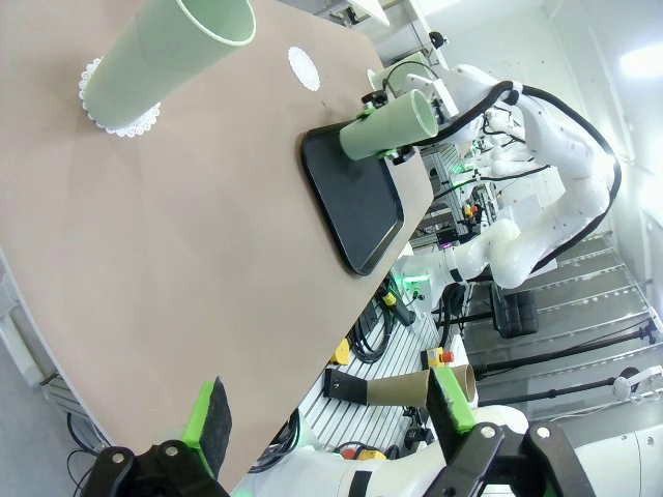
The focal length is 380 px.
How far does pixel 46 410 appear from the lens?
31.97 inches

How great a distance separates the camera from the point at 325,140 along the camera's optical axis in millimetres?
649

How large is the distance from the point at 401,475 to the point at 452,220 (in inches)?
98.69

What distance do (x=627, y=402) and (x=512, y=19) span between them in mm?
4230

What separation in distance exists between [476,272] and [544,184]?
3.40 meters

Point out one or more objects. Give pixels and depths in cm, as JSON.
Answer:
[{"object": "bare coaster", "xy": [303, 69], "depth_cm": 64.6}]

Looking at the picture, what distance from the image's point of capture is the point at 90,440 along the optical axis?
895 millimetres

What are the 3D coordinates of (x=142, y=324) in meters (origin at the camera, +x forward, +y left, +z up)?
(0.294, 0.163, -0.063)

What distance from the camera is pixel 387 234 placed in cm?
78.7

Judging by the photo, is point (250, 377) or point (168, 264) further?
point (250, 377)

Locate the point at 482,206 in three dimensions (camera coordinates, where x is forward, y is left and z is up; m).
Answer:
(2.858, -1.214, 0.367)

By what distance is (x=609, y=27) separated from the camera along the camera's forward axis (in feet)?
7.95

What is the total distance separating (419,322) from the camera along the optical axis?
4.022 ft

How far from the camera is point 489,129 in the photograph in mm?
2392

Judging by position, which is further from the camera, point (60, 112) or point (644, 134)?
point (644, 134)

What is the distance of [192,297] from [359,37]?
3.266 feet

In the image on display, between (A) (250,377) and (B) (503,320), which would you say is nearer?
(A) (250,377)

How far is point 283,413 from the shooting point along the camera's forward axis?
41.0 cm
